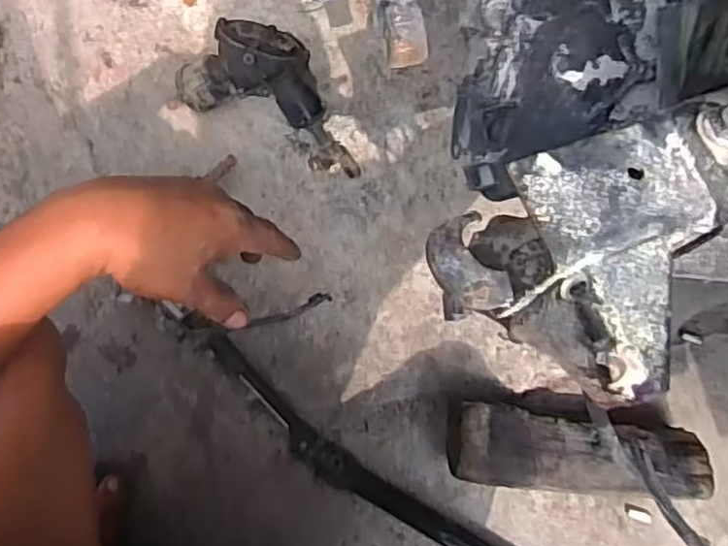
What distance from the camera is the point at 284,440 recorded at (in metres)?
0.784

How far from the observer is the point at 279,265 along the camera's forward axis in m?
0.820

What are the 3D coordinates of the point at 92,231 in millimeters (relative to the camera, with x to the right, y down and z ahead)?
(-146, -22, 331)

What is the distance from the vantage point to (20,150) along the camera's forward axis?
2.728ft

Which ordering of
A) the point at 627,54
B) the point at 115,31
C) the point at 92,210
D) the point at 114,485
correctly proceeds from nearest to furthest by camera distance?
1. the point at 92,210
2. the point at 627,54
3. the point at 114,485
4. the point at 115,31

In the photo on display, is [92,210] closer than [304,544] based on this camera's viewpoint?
Yes

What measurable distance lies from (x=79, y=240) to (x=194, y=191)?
80 mm

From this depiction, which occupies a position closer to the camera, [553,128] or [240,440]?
[553,128]

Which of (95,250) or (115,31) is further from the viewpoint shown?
(115,31)

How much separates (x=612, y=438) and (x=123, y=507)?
1.692 feet

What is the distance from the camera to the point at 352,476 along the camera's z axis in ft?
2.505

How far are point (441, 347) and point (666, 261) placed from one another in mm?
482

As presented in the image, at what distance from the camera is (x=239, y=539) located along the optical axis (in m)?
0.752

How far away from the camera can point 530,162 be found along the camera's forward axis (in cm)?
35.7

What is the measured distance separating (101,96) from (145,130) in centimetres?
8.0

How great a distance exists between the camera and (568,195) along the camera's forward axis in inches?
13.98

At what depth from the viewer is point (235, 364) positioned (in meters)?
0.750

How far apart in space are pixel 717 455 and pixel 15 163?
0.958 metres

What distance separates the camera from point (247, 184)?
83.8 centimetres

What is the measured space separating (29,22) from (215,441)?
66.7 centimetres

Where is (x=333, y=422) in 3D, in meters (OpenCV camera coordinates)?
(-0.042, 0.172, 0.796)

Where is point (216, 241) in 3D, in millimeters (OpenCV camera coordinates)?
(-89, -19, 379)

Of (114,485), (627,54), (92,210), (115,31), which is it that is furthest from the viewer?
(115,31)
